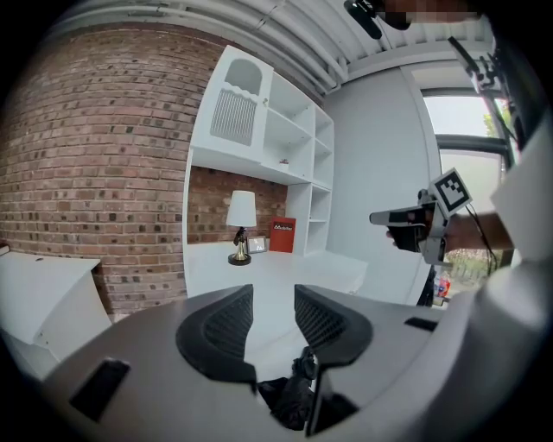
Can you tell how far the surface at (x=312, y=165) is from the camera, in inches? 32.8 inches.
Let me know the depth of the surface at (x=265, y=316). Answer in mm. 331 millimeters.
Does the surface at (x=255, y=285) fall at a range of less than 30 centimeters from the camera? Nope.
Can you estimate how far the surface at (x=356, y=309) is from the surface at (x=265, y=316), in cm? 36.2 centimeters.
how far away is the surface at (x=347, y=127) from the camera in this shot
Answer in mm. 1184 millimeters.
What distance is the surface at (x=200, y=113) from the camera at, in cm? 37.0 centimeters.
